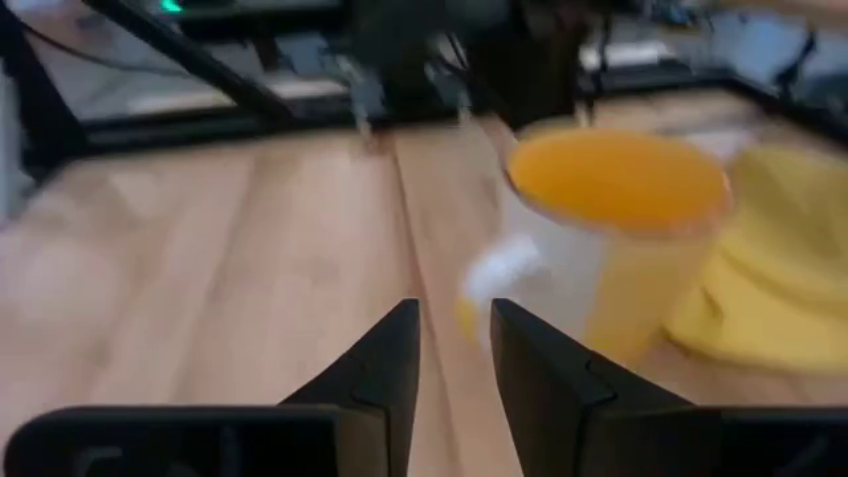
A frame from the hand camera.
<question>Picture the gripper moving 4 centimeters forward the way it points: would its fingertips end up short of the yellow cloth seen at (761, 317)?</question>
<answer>yes</answer>
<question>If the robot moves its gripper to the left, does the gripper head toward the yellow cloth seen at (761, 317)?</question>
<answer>no</answer>
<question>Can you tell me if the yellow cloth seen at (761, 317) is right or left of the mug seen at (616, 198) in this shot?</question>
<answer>right</answer>
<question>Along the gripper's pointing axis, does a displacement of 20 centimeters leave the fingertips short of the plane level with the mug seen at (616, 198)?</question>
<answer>no</answer>
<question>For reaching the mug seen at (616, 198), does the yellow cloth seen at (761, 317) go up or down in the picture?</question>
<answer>up</answer>
